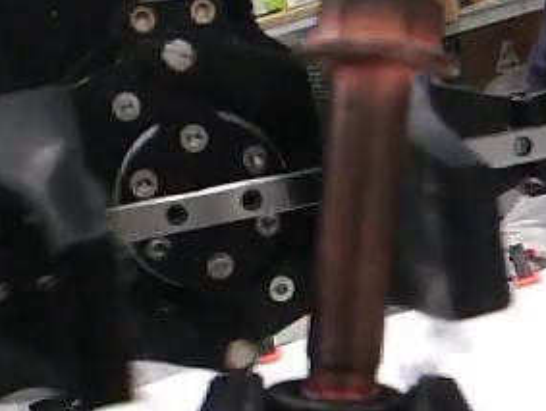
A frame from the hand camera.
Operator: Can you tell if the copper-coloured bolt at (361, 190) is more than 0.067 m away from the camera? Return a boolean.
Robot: True
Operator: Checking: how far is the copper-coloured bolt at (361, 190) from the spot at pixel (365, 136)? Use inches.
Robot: Approx. 0.2 in
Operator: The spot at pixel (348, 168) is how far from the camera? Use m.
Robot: Approx. 0.098 m
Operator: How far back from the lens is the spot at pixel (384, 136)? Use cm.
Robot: Approx. 9.7 cm
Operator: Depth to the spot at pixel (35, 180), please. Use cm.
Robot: Approx. 14.1 cm
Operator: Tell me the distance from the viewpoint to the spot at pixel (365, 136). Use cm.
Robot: Approx. 9.6 cm
